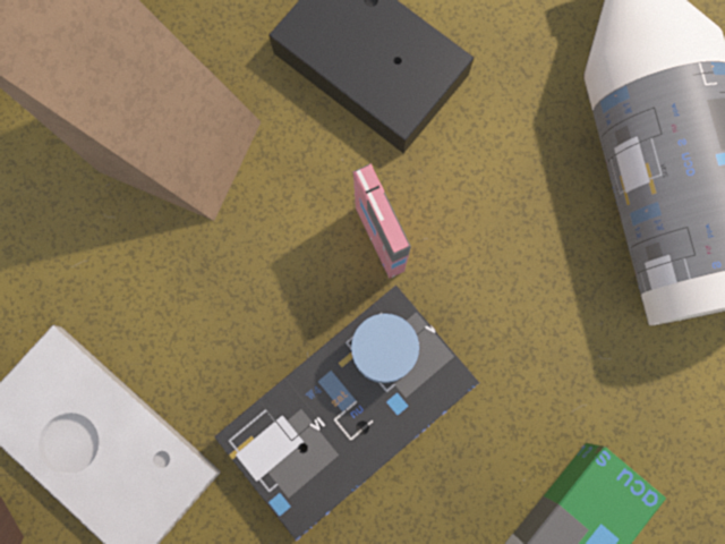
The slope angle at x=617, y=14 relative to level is 55°.
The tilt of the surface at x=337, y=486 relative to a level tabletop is 0°.
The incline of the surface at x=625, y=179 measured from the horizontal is 75°.
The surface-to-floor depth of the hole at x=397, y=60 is 0.5 cm.
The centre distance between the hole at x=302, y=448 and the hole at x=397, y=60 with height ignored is 19.7 cm.
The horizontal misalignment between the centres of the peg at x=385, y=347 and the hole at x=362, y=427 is 3.7 cm.
